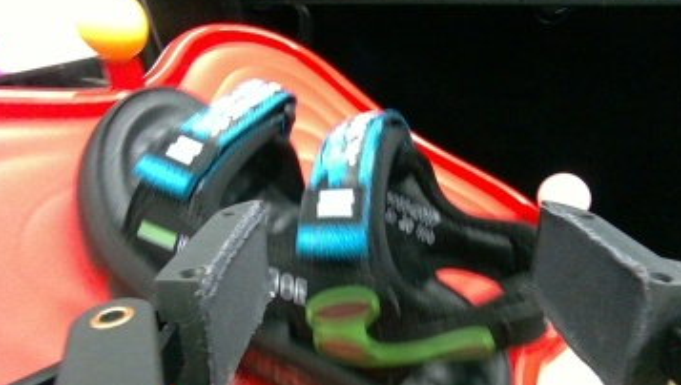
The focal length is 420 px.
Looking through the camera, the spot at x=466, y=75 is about 1348 mm away.
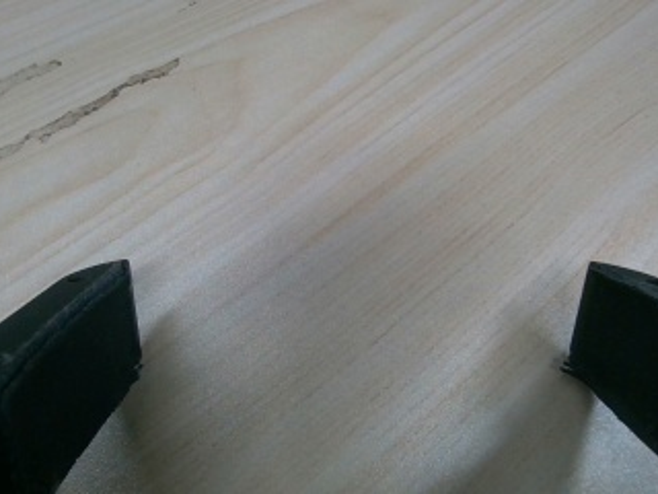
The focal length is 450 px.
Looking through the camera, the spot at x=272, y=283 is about 113 mm away.
